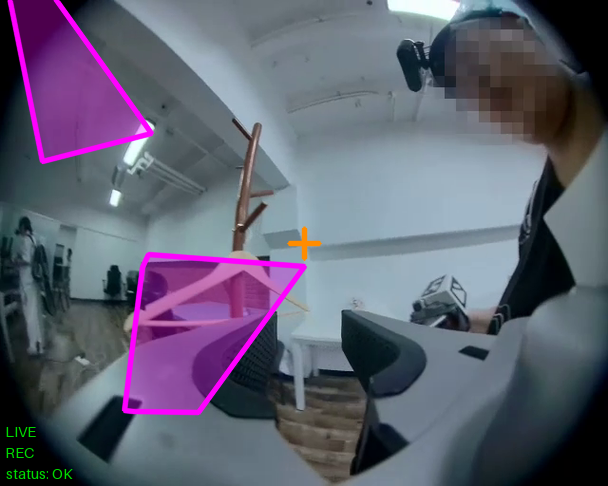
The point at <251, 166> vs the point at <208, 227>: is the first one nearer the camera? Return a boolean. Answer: True
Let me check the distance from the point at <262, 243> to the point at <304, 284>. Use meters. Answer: 0.7 m
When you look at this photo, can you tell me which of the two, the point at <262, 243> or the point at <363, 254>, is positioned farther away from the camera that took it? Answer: The point at <262, 243>
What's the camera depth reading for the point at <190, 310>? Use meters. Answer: 1.3 m
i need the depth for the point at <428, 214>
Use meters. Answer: 1.1 m
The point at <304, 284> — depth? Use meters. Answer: 1.3 m
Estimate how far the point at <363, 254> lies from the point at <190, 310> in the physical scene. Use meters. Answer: 2.0 m
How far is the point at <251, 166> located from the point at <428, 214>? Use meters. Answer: 1.6 m
